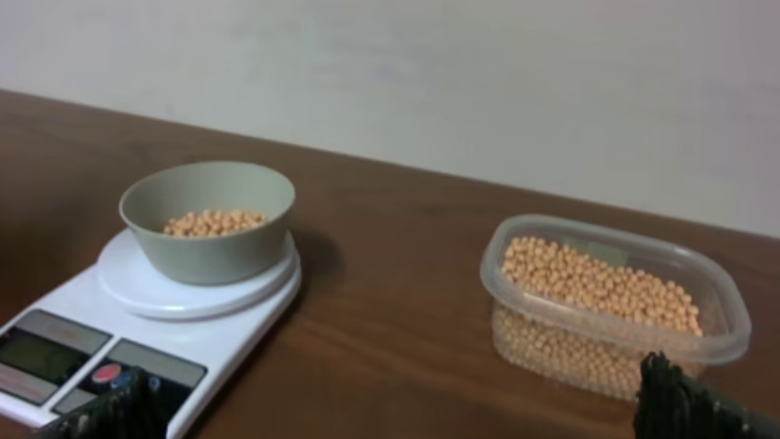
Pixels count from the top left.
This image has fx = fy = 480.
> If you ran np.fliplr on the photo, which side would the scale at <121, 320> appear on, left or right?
right
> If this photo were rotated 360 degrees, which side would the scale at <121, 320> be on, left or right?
left
